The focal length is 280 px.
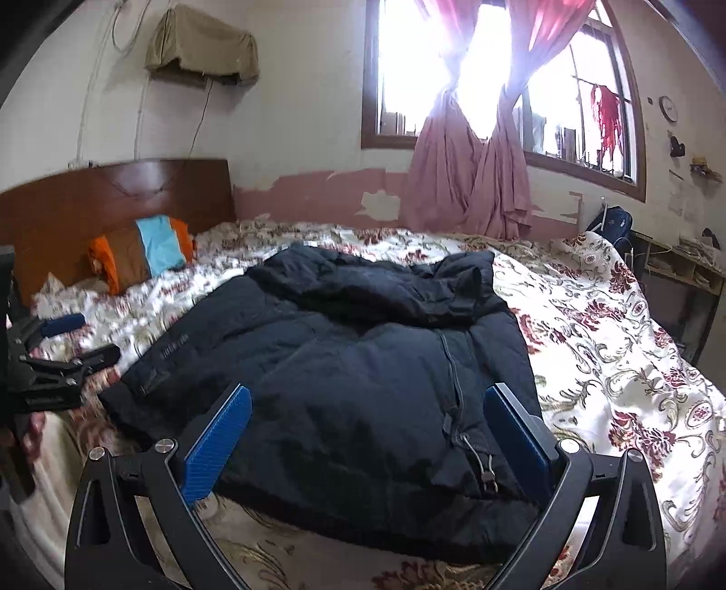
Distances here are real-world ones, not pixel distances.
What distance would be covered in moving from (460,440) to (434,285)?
36.0 cm

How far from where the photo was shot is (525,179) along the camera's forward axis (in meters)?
1.134

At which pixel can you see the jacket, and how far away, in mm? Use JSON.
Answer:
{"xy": [345, 363], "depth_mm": 279}

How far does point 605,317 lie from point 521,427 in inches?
33.67

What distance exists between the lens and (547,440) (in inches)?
2.64

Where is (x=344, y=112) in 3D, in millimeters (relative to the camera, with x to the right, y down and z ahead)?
(-111, -1079, 1275)

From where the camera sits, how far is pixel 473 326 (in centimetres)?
39.3

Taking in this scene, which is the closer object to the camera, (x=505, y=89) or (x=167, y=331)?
(x=167, y=331)

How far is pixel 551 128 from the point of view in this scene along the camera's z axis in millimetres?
1054

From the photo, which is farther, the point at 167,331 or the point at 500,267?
the point at 500,267

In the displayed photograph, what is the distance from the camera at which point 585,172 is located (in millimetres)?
1048

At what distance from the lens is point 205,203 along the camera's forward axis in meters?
1.331

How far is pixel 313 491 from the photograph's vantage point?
159 mm

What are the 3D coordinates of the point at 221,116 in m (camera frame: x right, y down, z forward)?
(-0.925, -1.231, 1.315)

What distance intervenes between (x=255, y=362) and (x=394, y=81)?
161.2cm

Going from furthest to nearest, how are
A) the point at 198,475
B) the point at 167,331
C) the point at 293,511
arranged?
1. the point at 167,331
2. the point at 293,511
3. the point at 198,475

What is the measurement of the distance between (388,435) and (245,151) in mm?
1860

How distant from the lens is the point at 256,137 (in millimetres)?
1428
